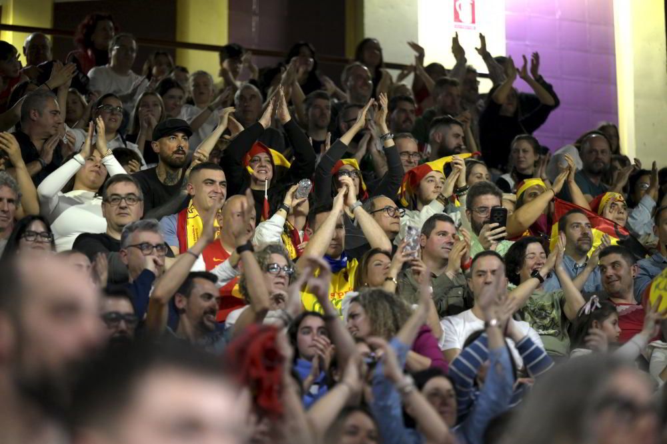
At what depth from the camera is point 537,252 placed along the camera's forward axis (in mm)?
11078

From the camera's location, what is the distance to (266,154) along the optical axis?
39.7ft

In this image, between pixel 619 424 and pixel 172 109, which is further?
pixel 172 109

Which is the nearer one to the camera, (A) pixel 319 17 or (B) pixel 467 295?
(B) pixel 467 295

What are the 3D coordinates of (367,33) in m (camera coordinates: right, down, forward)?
(0.31, -1.75, 19.91)

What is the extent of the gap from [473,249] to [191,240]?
76.2 inches

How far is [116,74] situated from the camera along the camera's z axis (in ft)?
50.5

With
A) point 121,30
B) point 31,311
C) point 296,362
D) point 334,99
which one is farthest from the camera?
point 121,30

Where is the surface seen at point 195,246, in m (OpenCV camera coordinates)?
(-0.50, 0.09, 7.68)

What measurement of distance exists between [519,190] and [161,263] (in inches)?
197

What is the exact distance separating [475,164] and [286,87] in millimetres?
2269

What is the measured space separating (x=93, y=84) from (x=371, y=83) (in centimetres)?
229

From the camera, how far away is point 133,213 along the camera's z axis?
9867mm

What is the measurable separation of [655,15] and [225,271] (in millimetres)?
12967

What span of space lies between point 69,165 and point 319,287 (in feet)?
17.1

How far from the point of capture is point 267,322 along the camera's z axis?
8180mm

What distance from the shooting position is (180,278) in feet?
25.0

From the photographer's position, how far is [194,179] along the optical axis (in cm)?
1093

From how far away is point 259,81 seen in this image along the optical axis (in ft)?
54.3

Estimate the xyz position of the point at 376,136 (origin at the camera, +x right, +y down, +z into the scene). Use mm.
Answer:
(286, -568, 14242)

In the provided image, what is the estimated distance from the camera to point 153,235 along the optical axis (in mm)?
8773

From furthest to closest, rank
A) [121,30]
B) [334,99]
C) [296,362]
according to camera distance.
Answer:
[121,30] → [334,99] → [296,362]

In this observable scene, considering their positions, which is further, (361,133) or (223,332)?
(361,133)
